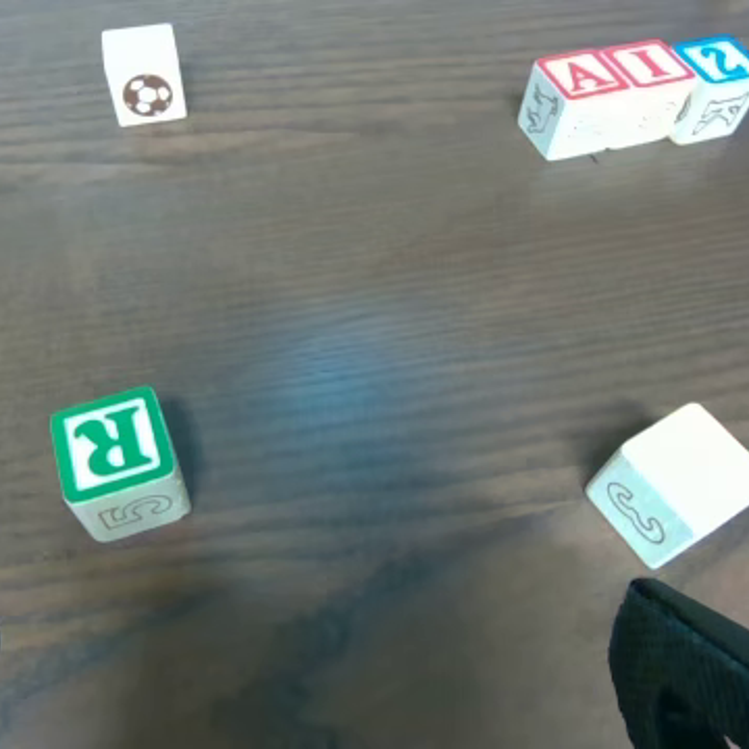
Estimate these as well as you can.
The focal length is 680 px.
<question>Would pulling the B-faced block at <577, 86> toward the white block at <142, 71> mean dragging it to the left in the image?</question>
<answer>yes</answer>
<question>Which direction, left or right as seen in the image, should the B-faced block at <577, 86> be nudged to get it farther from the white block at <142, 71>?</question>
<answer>right</answer>
